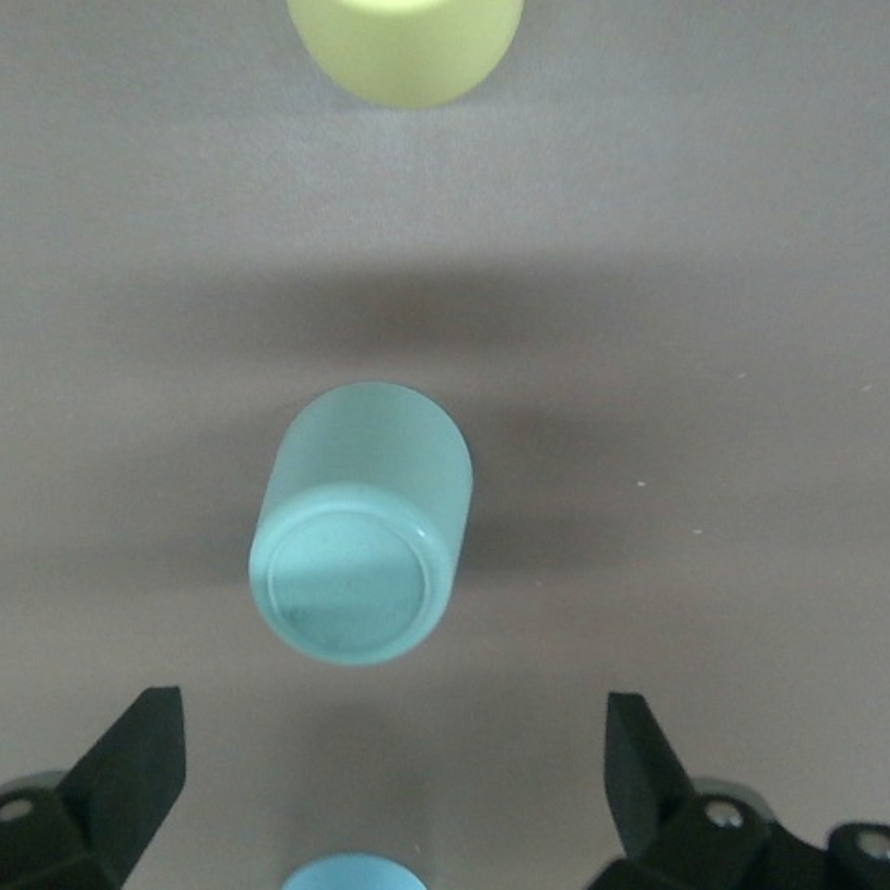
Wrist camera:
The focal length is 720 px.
image from the wrist: is it up or down to get on the yellow cup

Up

Compute the distance along the gripper's forward axis from the finger tips to the yellow cup.

44 mm

